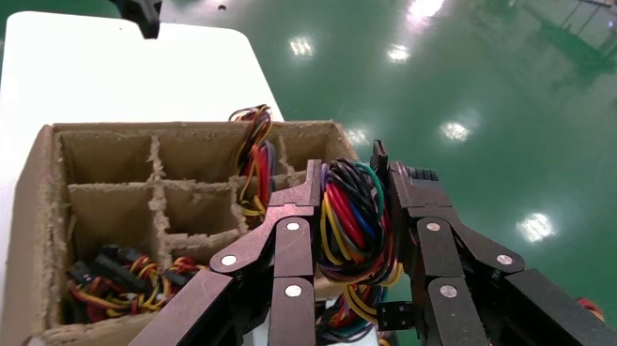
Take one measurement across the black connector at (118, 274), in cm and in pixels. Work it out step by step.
Physical size ≈ 5.6 cm
Edge pixels: (95, 261), (149, 292)
Size in the image = √((149 − 95)² + (292 − 261)²) = 62 px
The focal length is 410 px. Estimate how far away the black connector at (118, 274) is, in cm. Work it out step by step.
Distance from the camera = focal length × physical size / size in the image = 410 × 5.6 / 62 = 37.0 cm
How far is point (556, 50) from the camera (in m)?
4.32
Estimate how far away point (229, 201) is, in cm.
52.6
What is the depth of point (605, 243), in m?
2.44
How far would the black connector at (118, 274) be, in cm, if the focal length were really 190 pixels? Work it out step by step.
Distance from the camera = focal length × physical size / size in the image = 190 × 5.6 / 62 = 17.2 cm
